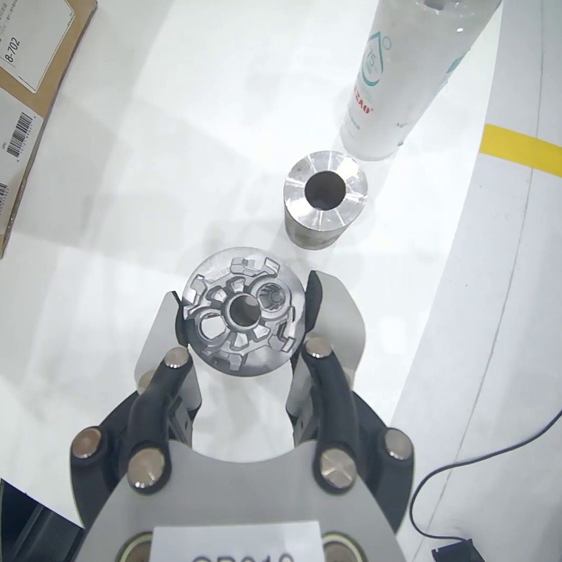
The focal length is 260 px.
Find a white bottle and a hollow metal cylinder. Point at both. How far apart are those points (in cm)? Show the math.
White bottle: pixel (401, 79), depth: about 9.5 cm
Hollow metal cylinder: pixel (324, 207), depth: about 11.9 cm
Offset across the image: about 5.3 cm
Depth offset = 11.9 - 9.5 = 2.4 cm
Total distance = sqrt(offset across the image^2 + depth offset^2) = sqrt(5.3^2 + 2.4^2) = 5.8 cm
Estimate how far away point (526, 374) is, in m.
0.67
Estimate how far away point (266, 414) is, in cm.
17.8
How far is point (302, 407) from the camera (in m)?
0.08
